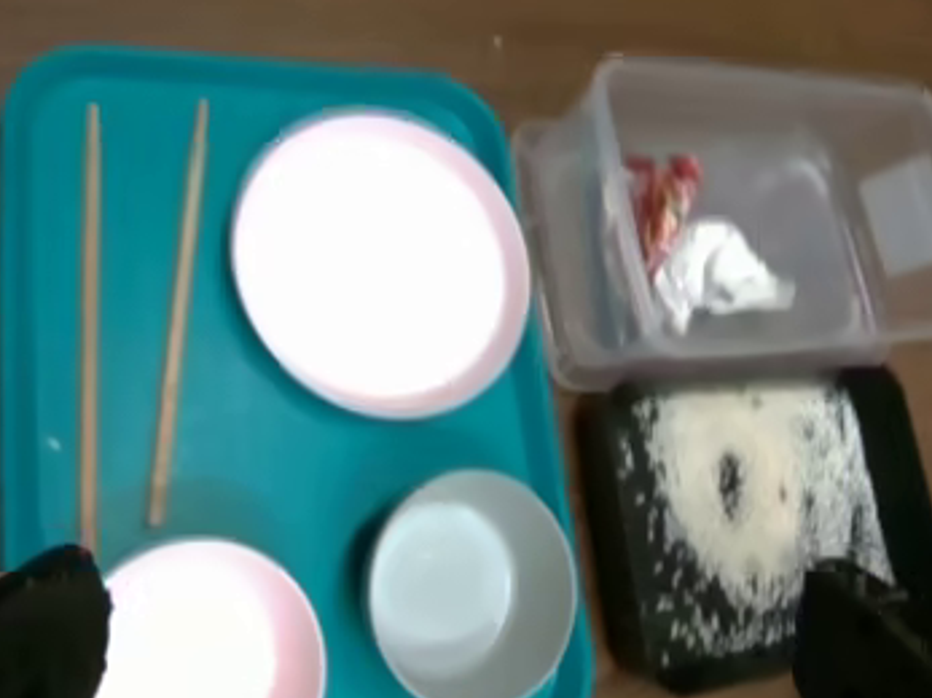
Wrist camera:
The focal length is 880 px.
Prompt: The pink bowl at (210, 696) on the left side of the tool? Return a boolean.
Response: true

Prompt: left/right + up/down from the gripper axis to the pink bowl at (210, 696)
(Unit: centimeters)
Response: left 11.4 centimeters; down 28.3 centimeters

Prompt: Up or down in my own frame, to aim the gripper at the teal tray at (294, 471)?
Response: down

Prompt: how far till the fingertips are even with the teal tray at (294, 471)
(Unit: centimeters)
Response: about 30.9 centimeters

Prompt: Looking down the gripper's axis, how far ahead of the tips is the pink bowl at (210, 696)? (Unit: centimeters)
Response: about 21.1 centimeters

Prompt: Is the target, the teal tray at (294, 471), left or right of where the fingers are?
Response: left

